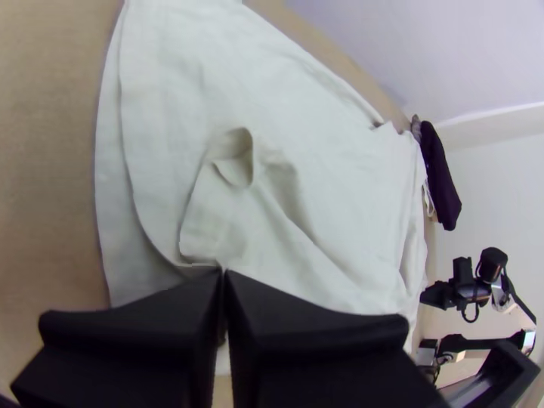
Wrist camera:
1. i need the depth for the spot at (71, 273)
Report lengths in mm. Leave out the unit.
81
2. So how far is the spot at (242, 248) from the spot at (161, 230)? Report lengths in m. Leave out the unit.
0.047
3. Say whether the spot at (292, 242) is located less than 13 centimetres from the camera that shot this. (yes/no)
no
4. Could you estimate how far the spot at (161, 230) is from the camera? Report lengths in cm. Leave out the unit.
11.3
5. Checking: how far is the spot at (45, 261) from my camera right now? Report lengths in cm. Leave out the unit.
7.3
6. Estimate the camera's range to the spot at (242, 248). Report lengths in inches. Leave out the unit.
5.6
